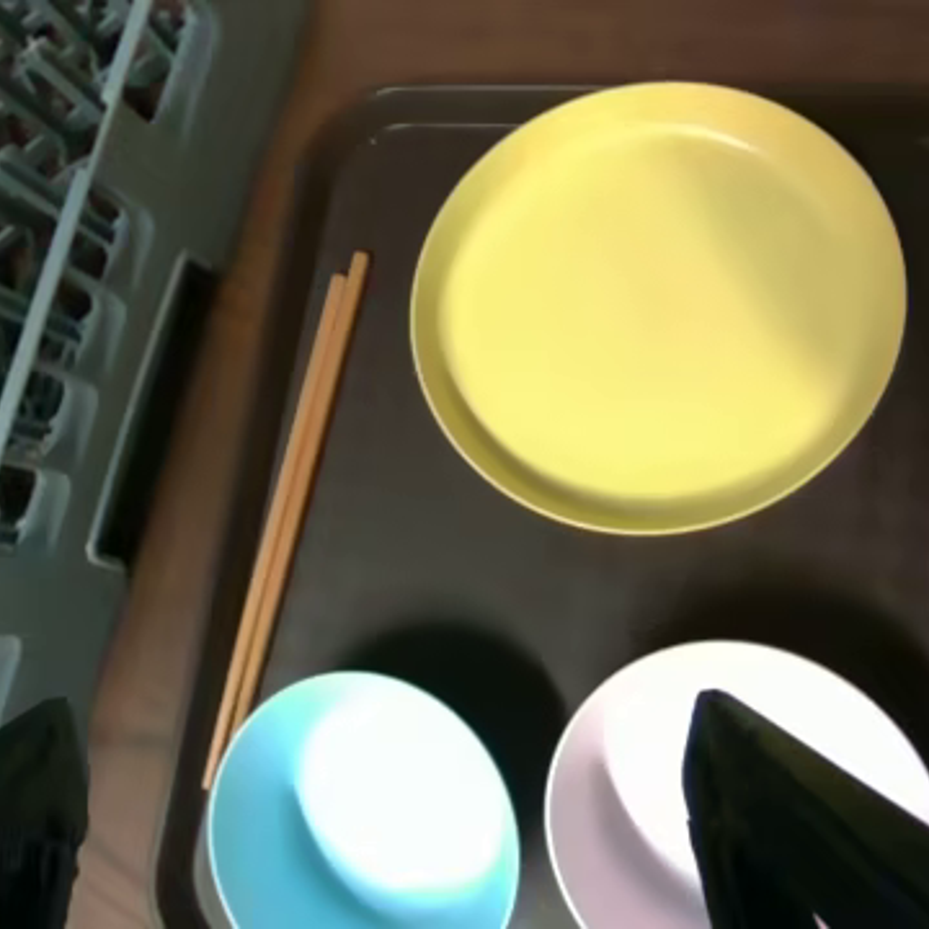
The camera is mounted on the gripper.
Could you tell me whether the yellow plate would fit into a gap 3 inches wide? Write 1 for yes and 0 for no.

0

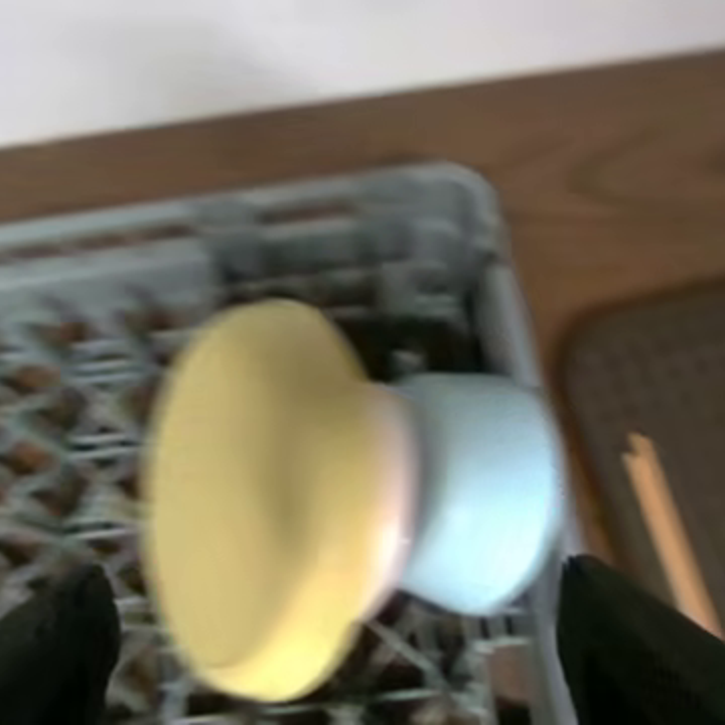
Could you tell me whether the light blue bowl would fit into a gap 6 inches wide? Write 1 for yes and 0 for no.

1

